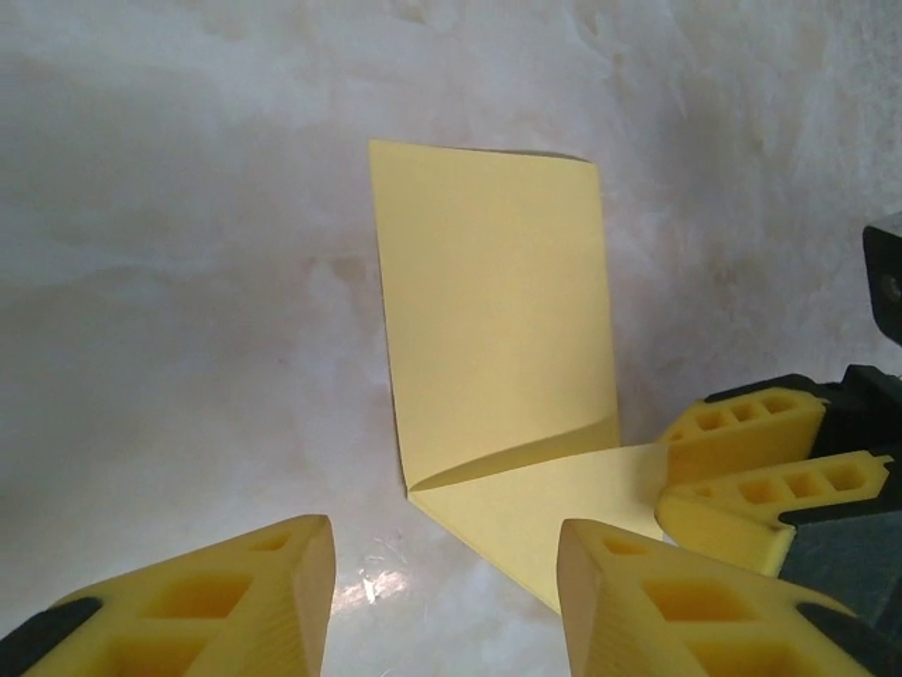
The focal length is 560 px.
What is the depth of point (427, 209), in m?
0.160
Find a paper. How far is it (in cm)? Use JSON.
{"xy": [493, 261], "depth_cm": 17.6}
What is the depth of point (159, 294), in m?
0.116
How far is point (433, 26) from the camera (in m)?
0.161
